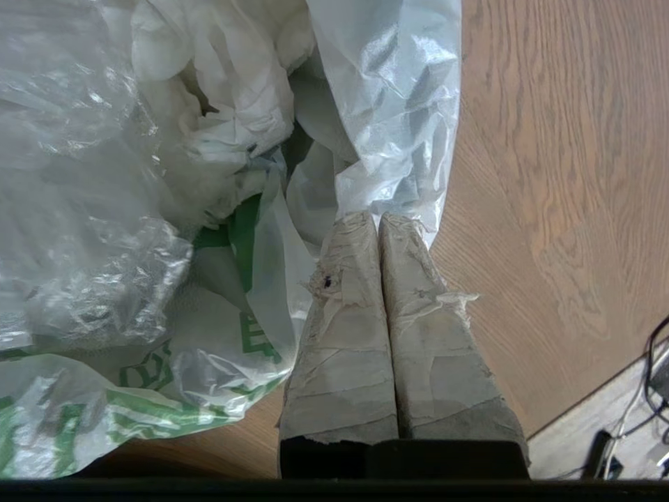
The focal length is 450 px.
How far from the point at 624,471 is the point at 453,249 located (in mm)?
913

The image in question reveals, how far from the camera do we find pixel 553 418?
84.4 cm

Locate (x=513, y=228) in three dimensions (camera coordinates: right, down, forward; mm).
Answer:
(223, -28, 559)

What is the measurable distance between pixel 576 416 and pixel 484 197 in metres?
0.60

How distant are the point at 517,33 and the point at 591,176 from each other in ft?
0.74

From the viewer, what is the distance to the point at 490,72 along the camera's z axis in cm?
44.0

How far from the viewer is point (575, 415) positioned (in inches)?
33.98

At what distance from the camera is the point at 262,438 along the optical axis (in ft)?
2.02

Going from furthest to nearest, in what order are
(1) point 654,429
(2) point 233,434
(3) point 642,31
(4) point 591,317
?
1. (1) point 654,429
2. (4) point 591,317
3. (2) point 233,434
4. (3) point 642,31

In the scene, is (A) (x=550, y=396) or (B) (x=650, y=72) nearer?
(B) (x=650, y=72)

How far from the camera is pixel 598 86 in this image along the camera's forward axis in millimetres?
487

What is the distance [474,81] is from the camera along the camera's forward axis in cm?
44.0

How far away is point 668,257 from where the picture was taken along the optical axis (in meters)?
0.70

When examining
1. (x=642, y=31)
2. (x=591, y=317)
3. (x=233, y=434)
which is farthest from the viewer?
(x=591, y=317)

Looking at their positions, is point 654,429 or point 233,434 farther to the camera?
point 654,429

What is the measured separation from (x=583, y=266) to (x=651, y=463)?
0.76 meters

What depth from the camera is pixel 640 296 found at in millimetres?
730

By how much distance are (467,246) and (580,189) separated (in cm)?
16.3

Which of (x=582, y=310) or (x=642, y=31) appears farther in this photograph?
(x=582, y=310)

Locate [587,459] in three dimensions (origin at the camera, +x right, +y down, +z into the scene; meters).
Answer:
(0.553, 0.454, 0.969)

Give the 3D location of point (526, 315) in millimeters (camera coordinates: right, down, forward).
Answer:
(283, 95, 659)

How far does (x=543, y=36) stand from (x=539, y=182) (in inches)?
6.48

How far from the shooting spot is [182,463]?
590 millimetres
